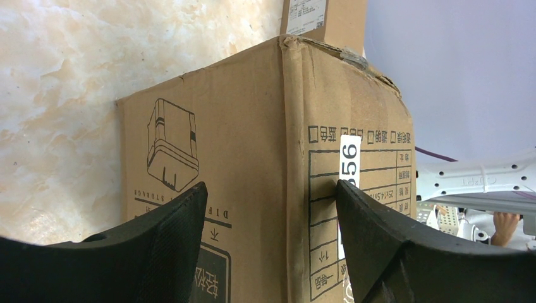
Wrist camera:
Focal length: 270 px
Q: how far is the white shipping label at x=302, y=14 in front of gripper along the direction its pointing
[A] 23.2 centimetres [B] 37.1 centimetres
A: B
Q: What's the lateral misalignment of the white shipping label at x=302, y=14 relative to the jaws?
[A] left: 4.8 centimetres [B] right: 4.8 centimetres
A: B
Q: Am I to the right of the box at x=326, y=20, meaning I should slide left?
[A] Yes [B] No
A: B
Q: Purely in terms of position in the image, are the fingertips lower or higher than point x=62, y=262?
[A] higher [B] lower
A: A
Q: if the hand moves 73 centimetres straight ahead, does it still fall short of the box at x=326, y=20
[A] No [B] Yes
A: A
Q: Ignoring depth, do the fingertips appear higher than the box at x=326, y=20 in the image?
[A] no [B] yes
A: A
